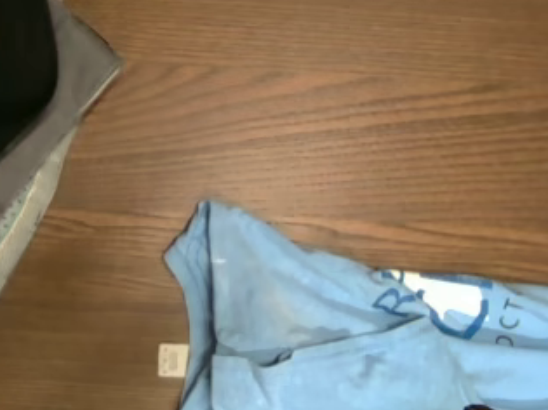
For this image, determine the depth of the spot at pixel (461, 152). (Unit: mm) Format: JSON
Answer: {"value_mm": 498}
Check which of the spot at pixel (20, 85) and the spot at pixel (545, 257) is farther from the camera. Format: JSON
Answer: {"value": "spot at pixel (545, 257)"}
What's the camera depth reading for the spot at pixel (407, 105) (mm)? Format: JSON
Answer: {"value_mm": 493}
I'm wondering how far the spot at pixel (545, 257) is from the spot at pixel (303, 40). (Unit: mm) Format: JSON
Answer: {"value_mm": 269}
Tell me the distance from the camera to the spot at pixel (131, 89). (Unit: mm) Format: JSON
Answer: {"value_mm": 448}
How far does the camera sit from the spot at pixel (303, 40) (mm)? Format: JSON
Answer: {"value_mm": 480}
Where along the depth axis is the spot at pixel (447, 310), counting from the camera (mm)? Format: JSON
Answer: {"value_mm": 473}
